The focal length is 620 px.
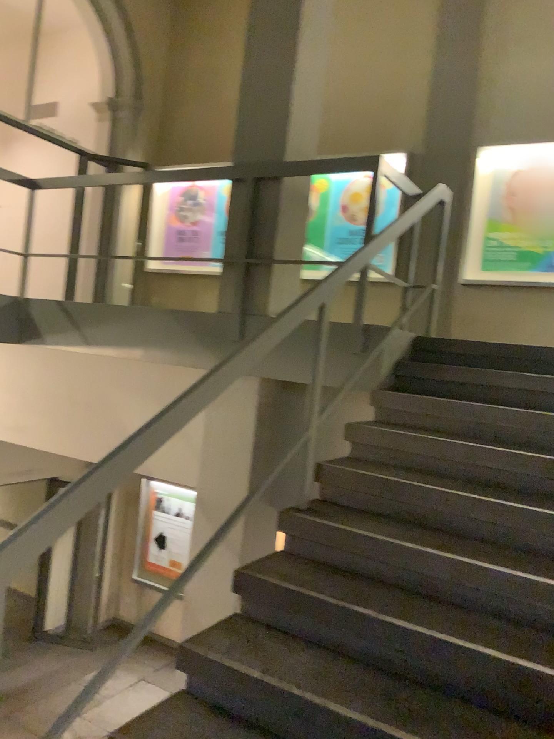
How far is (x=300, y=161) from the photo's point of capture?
3.58 meters

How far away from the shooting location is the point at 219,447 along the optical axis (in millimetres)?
3770

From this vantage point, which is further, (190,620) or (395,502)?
(190,620)

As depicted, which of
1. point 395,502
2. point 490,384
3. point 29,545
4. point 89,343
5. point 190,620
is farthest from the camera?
point 89,343

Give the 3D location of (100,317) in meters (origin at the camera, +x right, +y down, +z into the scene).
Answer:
(-1.23, -0.31, 4.34)

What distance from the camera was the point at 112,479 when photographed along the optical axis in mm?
1494

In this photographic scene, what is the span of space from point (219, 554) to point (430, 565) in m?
1.75

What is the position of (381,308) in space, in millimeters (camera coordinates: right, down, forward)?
(595, -298, 3494)

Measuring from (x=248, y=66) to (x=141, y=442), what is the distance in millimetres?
2874

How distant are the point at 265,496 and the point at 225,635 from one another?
67.9 inches

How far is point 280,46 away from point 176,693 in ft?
11.0

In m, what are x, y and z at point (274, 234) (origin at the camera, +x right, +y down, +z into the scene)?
(-0.01, -0.76, 3.69)

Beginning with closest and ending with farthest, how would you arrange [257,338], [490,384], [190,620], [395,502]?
[257,338], [395,502], [490,384], [190,620]

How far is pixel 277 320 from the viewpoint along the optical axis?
2264 mm

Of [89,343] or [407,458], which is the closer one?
[407,458]

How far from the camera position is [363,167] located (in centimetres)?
346

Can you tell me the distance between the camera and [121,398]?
14.9 ft

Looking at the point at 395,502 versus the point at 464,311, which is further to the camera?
the point at 464,311

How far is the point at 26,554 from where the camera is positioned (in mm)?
1344

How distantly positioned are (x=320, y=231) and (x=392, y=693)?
8.80 ft

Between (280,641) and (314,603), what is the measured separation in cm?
17

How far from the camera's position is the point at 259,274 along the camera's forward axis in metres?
3.74

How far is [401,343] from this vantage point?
3.55 metres
